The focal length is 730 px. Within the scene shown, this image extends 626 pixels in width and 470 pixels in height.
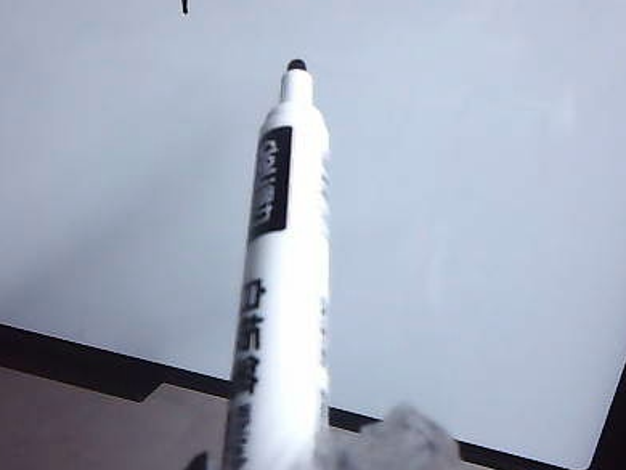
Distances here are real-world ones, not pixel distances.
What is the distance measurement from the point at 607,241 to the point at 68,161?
1.123 ft

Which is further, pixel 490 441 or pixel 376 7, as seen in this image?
pixel 490 441

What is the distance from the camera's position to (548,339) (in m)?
0.46

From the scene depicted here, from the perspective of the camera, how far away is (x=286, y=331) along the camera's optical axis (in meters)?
0.11

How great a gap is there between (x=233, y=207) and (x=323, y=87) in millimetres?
104

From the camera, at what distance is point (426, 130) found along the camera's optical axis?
0.41 m

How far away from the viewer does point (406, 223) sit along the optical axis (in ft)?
1.46

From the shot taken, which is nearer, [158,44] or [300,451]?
[300,451]

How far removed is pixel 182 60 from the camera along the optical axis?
0.43 meters

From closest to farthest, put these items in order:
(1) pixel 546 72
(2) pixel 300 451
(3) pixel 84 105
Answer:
(2) pixel 300 451 → (1) pixel 546 72 → (3) pixel 84 105

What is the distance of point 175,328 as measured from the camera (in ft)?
1.74

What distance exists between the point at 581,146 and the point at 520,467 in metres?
0.24

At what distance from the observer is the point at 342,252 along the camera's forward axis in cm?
46.6

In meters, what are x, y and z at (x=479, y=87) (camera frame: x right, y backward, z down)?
(0.091, -0.393, -0.081)

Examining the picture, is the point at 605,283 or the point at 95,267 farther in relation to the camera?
the point at 95,267

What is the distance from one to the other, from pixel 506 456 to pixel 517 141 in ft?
0.76

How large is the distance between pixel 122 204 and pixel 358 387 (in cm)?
20.4

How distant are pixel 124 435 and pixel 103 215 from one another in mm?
975

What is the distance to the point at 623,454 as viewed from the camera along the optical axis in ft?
1.57

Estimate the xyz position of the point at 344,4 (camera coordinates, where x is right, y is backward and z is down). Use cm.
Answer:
(1.7, -39.1, -12.6)

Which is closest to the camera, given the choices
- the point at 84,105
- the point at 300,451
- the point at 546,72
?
the point at 300,451

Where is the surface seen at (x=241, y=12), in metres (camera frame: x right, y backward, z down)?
(-0.041, -0.408, -0.126)

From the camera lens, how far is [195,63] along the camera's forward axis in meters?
0.43
